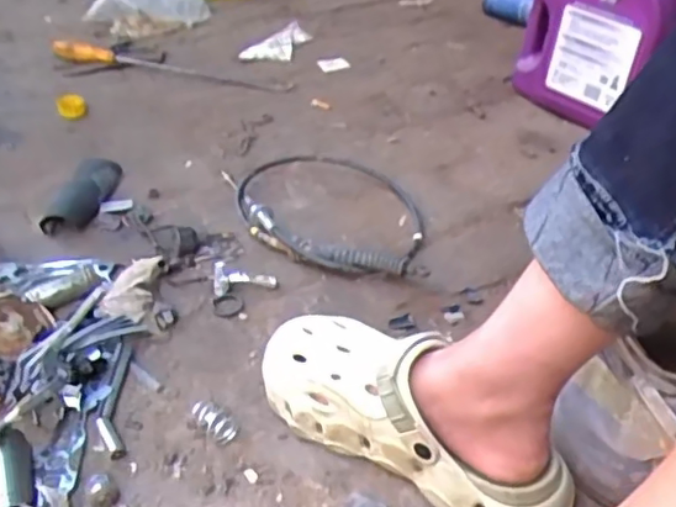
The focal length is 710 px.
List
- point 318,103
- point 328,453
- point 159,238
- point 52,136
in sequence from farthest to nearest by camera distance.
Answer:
point 318,103, point 52,136, point 159,238, point 328,453

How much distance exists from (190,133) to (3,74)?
0.294 metres

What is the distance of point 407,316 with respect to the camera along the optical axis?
2.272 feet

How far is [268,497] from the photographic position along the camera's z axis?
537 mm

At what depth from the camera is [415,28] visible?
1.246 meters

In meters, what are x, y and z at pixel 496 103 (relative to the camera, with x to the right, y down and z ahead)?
(0.242, -0.229, 1.078)

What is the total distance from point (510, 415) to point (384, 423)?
0.301 feet

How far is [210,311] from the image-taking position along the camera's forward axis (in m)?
0.678

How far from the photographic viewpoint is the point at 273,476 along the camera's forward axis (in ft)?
1.807

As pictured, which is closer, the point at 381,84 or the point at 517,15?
the point at 381,84

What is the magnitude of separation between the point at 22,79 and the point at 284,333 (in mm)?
614

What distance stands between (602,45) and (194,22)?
1.970ft

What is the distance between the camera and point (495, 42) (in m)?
1.224

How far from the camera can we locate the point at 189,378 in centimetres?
61.5

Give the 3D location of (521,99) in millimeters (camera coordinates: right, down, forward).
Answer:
(279, -235, 1077)

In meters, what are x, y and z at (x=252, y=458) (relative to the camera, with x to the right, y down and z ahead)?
(-0.068, 0.163, 0.563)

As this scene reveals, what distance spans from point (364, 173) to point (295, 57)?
32.4cm

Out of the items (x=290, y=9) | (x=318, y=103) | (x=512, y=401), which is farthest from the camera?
(x=290, y=9)

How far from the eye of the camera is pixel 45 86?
0.945 meters

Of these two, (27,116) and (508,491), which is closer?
(508,491)

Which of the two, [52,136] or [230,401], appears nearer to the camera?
[230,401]

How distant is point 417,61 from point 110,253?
0.638 m

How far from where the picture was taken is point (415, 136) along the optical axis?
3.110 ft
